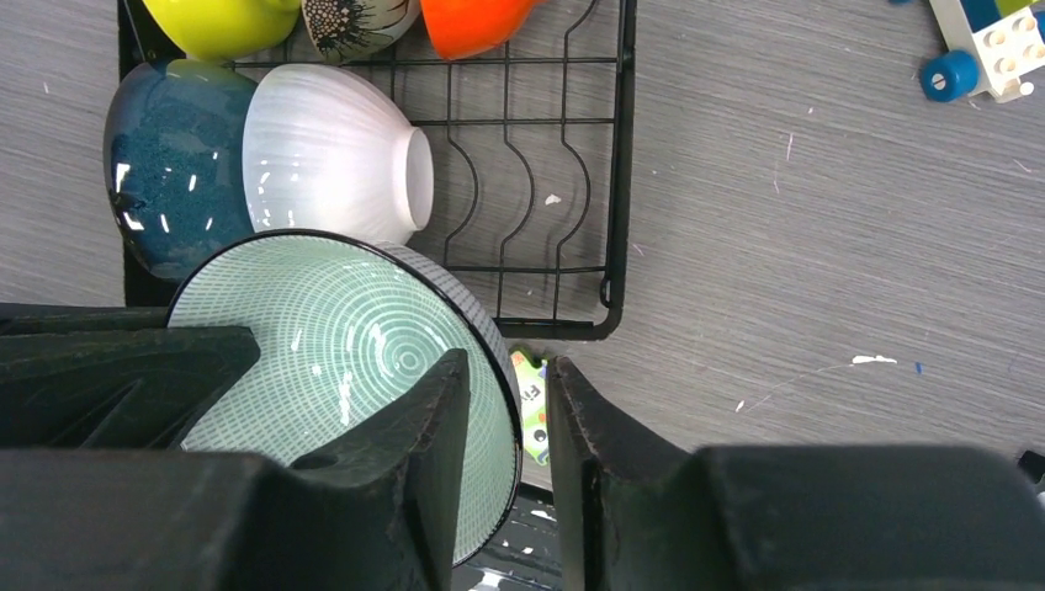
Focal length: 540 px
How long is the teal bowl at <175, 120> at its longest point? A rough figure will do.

4 inches or so.

